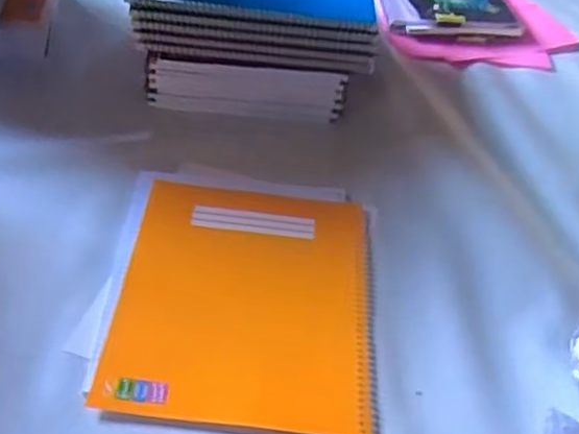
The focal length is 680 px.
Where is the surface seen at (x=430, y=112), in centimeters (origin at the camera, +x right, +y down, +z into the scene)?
(15.8, -11.7, 77.2)

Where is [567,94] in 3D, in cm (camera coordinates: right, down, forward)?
(33.5, -14.7, 83.2)

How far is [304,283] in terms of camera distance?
564mm

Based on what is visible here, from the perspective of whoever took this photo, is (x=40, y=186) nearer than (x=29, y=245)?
No

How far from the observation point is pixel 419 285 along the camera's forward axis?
23.29 inches

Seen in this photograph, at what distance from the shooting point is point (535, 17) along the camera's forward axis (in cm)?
93.2

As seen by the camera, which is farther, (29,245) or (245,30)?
(245,30)

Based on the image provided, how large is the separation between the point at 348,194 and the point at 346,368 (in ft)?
0.690

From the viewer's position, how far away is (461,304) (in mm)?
580

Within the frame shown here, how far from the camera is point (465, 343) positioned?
1.789ft

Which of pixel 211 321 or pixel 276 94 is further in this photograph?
pixel 276 94

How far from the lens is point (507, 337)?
21.71 inches

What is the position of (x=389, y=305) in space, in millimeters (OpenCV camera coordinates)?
(83, 74, 565)

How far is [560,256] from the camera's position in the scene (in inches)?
24.40

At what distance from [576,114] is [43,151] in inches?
23.36

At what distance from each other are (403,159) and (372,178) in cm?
4.8

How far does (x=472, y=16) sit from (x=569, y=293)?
0.445 meters

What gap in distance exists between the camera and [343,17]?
0.699 meters

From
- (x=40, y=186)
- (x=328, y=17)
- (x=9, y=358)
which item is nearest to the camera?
(x=9, y=358)

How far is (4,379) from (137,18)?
0.370 m

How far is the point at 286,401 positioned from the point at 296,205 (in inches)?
8.37

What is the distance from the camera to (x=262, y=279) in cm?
56.2

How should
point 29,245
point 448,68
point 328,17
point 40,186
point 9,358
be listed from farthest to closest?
point 448,68 > point 328,17 > point 40,186 > point 29,245 > point 9,358
